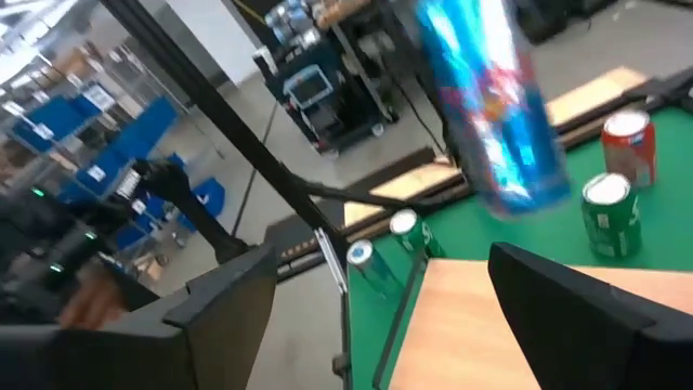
[request] Forward distance along the tool axis, fingertips to the wooden board at [460, 353] in mm?
[reply] ~224 mm
[request] For the hand to aim right at the wooden board at [460, 353], up or down according to its camera?
[reply] Down
[request] Tell me if the wooden board at [460, 353] is further right than the fingers. Reply YES or NO.
[reply] YES
